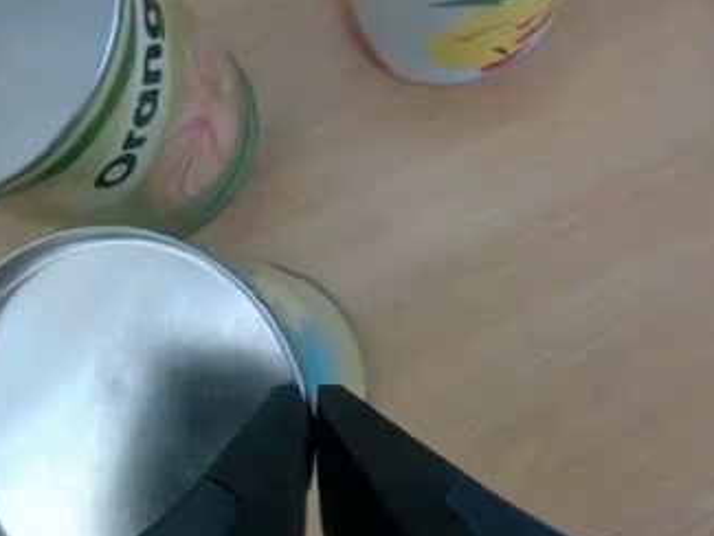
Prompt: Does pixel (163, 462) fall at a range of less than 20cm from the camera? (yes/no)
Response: Yes

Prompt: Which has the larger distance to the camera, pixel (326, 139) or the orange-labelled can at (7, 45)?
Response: Pixel (326, 139)

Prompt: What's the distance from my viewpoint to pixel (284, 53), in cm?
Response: 21.5cm

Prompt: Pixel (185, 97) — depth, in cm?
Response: 15.0cm

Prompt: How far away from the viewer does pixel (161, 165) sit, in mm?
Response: 154mm

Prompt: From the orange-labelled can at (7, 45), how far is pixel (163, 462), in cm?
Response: 7.7cm

